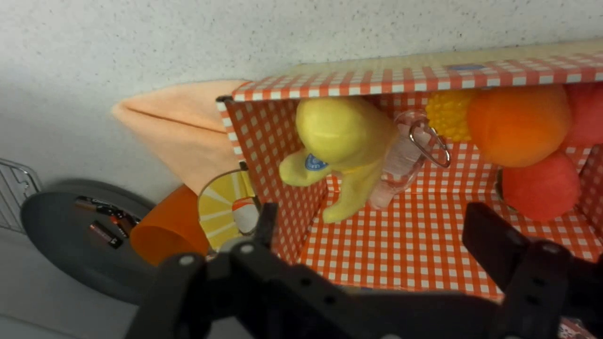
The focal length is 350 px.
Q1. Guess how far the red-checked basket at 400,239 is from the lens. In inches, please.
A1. 12.0 in.

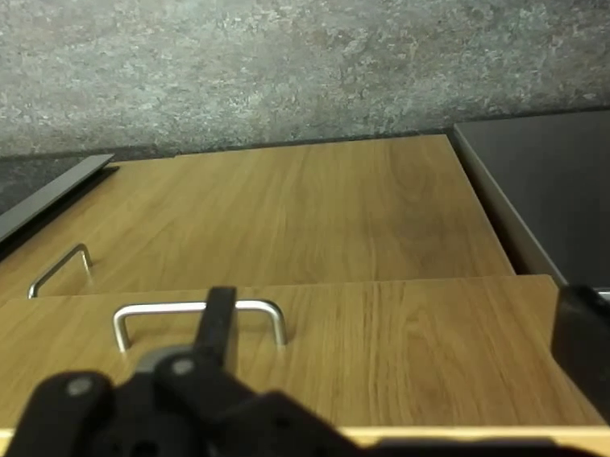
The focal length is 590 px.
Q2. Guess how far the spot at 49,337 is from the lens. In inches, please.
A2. 15.3 in.

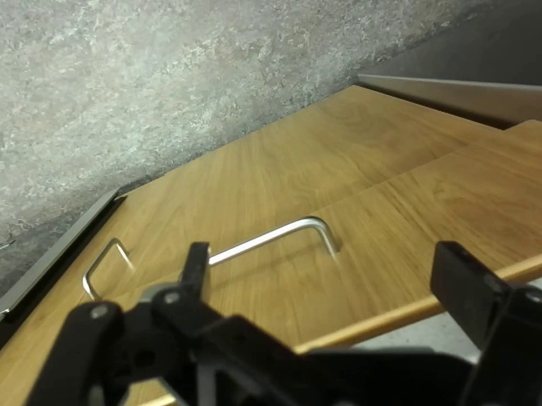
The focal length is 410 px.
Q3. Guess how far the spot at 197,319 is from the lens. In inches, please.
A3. 4.1 in.

